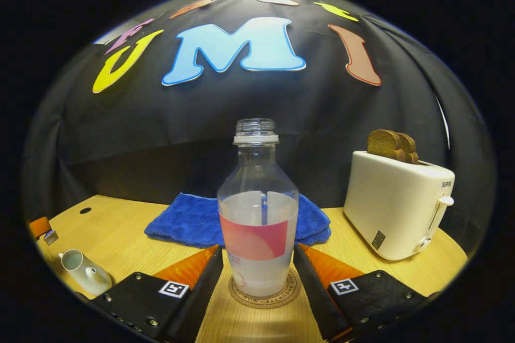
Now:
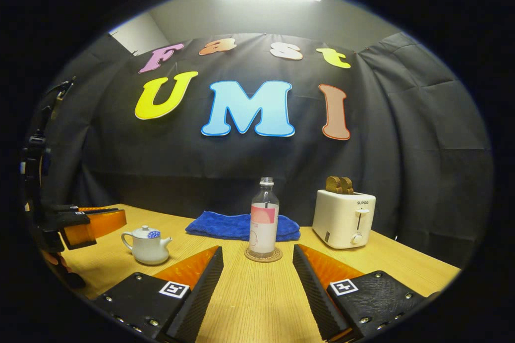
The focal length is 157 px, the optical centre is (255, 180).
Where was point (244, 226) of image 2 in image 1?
hidden
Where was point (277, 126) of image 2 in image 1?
[277, 58]
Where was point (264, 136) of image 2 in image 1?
[258, 72]
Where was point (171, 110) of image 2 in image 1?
[126, 71]
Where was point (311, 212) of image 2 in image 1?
[341, 187]
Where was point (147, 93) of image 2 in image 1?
[107, 66]
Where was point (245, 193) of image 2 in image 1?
[235, 162]
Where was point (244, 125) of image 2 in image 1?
[224, 62]
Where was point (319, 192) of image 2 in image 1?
[357, 155]
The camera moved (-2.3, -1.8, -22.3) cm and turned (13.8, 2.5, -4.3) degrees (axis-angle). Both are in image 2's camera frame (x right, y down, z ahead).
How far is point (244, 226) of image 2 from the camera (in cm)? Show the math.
In image 1: hidden, so can't triangulate
Depth ≈ 46.1 cm
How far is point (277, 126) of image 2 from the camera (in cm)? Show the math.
In image 1: (277, 58)
Lens distortion: too large to triangulate
Depth ≈ 55.5 cm
